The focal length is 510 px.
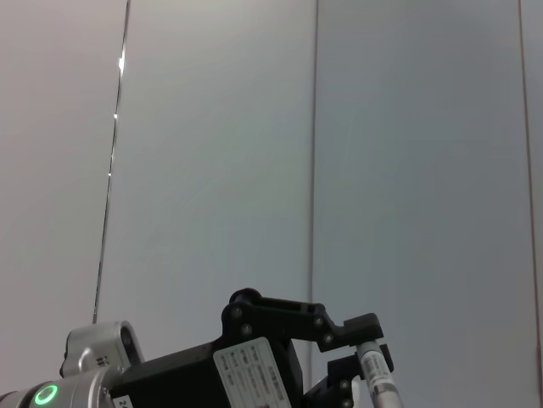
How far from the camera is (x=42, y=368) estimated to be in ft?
2.308

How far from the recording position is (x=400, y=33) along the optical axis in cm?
79.3

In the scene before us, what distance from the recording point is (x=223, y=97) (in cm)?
87.8

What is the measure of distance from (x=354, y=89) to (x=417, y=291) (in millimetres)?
361

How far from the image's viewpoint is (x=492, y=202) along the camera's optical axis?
2.039ft

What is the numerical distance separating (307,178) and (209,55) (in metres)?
0.271

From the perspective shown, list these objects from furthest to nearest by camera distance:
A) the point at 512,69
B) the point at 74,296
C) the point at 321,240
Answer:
the point at 321,240 → the point at 74,296 → the point at 512,69

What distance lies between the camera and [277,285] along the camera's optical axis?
87.4cm

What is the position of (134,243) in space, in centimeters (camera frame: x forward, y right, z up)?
(77.8, -21.6, -5.8)

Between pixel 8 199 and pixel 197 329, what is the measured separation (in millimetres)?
328

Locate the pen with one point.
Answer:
[377,382]

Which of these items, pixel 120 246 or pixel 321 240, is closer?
pixel 120 246

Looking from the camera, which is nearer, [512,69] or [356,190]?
[512,69]

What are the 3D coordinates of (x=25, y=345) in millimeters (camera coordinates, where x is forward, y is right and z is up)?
(694, -337, -187)

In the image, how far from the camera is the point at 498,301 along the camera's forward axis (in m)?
0.596

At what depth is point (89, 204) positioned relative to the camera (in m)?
0.753

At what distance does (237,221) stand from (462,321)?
15.24 inches

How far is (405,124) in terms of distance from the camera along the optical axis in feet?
2.497
